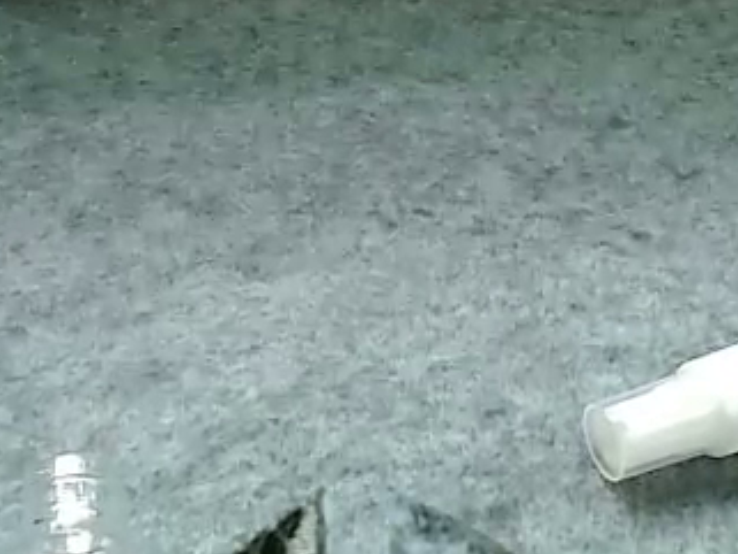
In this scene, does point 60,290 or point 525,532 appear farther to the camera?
point 60,290

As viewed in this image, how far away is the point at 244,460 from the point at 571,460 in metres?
0.072

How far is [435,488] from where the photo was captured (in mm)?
221

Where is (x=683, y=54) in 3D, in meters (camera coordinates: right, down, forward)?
(0.100, -0.070, 0.337)

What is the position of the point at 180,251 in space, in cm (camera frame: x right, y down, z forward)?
(-4.9, -0.6, 27.0)

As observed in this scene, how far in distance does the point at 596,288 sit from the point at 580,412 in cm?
4.1

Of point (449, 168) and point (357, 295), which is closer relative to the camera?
point (357, 295)

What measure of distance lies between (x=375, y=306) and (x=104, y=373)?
6.7cm

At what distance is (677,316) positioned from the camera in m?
0.259

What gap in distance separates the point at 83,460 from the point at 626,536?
0.387 feet

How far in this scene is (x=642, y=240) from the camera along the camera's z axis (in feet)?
0.910

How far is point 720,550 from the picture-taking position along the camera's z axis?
21.3 centimetres

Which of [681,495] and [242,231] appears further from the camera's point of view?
[242,231]

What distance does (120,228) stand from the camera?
275mm

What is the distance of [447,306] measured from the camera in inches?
10.19

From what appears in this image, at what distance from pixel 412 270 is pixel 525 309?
3.1cm

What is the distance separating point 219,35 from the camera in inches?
13.25

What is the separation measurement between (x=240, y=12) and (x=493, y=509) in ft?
0.648

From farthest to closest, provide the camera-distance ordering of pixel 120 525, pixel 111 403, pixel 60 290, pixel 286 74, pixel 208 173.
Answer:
pixel 286 74 → pixel 208 173 → pixel 60 290 → pixel 111 403 → pixel 120 525

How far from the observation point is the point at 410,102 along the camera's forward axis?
31.6 cm

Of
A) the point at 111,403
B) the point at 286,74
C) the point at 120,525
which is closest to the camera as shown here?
the point at 120,525

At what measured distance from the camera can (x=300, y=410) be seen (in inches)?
9.26

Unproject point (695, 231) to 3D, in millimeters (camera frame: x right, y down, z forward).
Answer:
(88, -12, 280)
